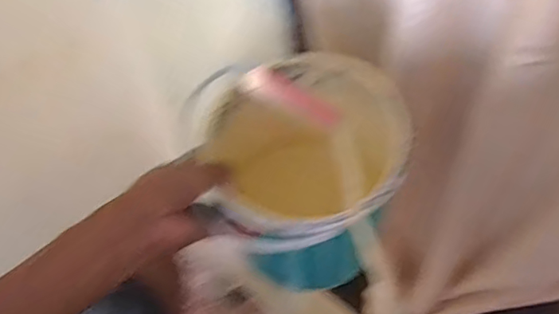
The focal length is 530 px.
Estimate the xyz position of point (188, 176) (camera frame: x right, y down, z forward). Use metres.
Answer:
(-0.071, 0.015, 0.413)

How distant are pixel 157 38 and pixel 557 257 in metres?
0.88

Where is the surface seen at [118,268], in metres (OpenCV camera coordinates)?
(-0.119, 0.082, 0.388)

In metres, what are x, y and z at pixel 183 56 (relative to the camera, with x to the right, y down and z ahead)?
(-0.210, -0.220, 1.153)

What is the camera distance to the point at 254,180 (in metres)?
0.65

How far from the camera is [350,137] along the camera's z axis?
48.9 centimetres

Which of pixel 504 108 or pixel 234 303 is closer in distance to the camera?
pixel 504 108

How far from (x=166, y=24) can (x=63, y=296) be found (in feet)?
2.79

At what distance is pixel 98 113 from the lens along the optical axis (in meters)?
1.17

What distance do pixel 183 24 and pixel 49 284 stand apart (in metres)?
0.83

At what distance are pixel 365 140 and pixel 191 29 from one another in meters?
0.72

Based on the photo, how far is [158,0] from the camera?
1.09 meters

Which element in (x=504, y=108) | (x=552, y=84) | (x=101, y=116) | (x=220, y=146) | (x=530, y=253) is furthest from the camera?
(x=101, y=116)

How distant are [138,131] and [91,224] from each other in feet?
2.71

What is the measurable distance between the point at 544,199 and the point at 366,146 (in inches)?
9.53

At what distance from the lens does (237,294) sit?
9.022ft

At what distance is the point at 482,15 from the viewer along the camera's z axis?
0.50 metres

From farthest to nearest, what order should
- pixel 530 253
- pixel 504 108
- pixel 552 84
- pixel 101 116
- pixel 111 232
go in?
pixel 101 116 → pixel 530 253 → pixel 504 108 → pixel 552 84 → pixel 111 232

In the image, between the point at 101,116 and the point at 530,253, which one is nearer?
the point at 530,253

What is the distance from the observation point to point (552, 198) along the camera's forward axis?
578 mm

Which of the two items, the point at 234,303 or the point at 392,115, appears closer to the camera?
the point at 392,115

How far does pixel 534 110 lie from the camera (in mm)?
504

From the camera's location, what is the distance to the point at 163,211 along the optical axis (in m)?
0.40
